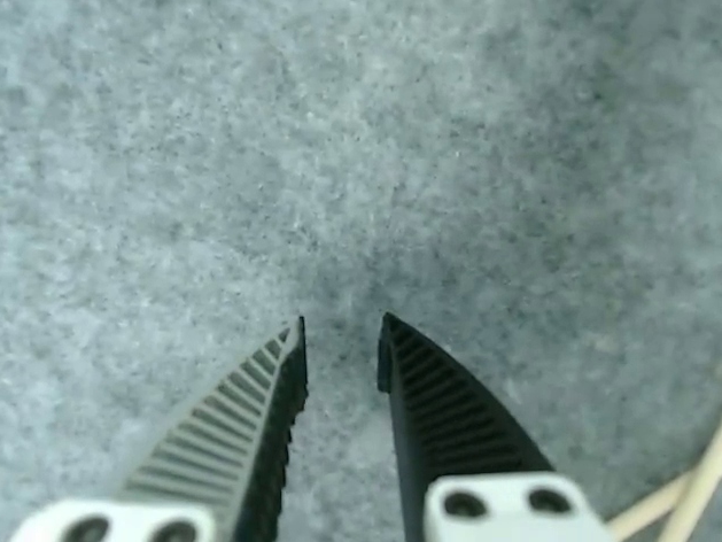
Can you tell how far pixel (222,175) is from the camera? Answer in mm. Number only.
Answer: 123
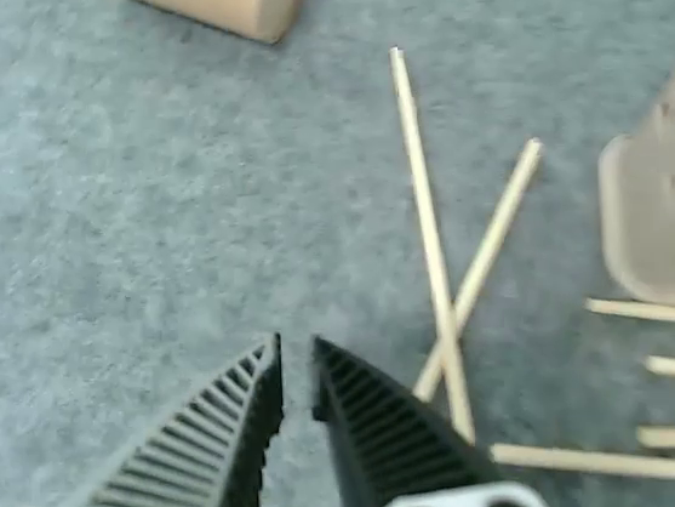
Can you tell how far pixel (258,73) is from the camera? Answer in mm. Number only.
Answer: 240
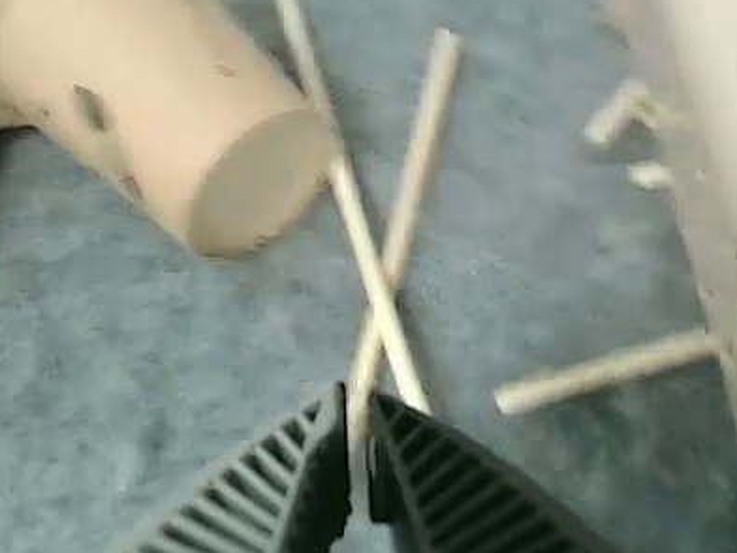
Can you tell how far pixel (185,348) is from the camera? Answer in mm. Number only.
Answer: 251
